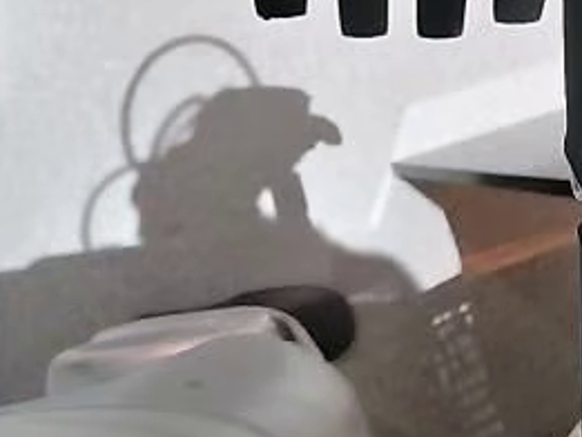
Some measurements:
**i need the depth for pixel (427, 146)
[centimetres]**
about 59.4 cm

**Is pixel (108, 250) less than 46 cm out from the lens?**
no

**depth from camera for pixel (50, 241)
[centimetres]**
about 59.1 cm

**i need the depth for pixel (137, 61)
[centimetres]**
about 57.7 cm

**What's the camera depth reading for pixel (50, 228)? [centimetres]**
about 59.0 cm

**Where along the depth axis is pixel (266, 210), counting from the camera? [centimetres]**
about 59.4 cm

